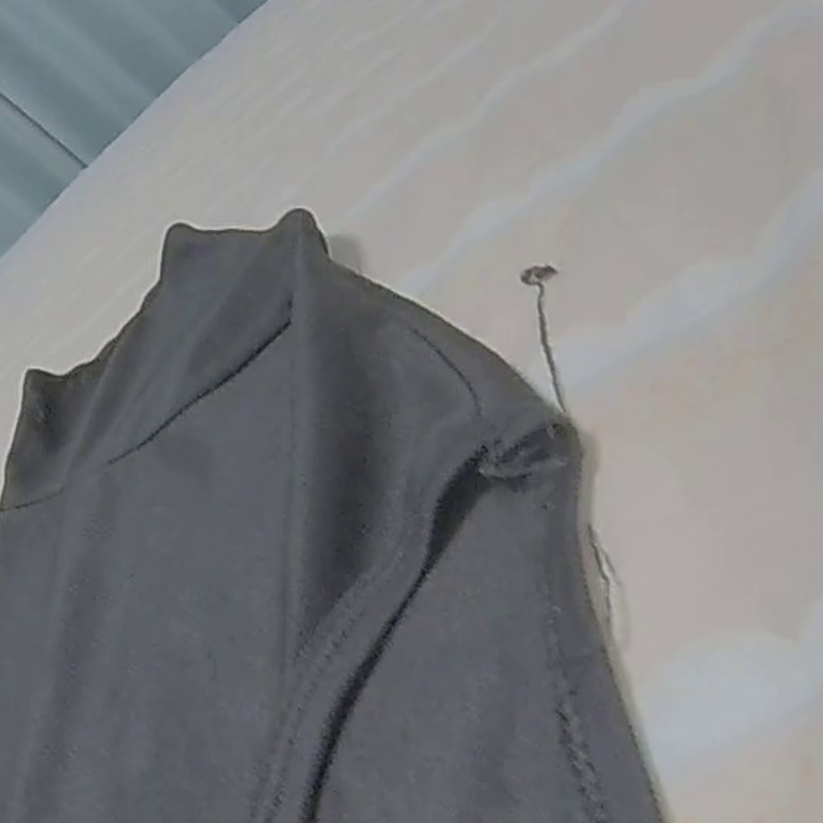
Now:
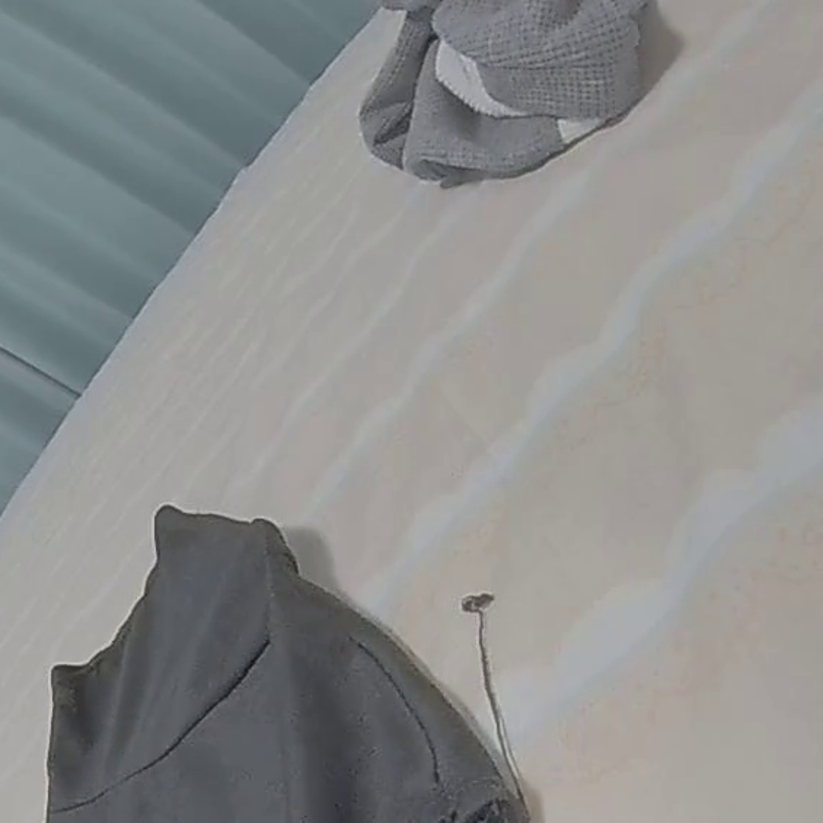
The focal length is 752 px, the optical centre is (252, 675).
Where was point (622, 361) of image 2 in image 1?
[725, 91]
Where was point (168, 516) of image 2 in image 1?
[180, 234]
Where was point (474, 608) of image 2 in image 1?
[533, 279]
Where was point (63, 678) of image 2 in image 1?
[36, 383]
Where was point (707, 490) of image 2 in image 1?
[807, 189]
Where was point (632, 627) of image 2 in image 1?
[716, 294]
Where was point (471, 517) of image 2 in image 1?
[537, 209]
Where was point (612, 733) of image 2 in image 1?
[685, 382]
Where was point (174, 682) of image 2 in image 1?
[164, 373]
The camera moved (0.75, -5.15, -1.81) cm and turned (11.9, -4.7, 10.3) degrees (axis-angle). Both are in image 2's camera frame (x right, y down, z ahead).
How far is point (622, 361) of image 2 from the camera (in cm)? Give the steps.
Same point in image 1: (725, 91)
Lens distortion: too large to triangulate
Estimated depth: about 17.5 cm
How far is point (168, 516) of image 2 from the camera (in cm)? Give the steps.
Same point in image 1: (180, 234)
Lens distortion: too large to triangulate
Estimated depth: about 38.5 cm
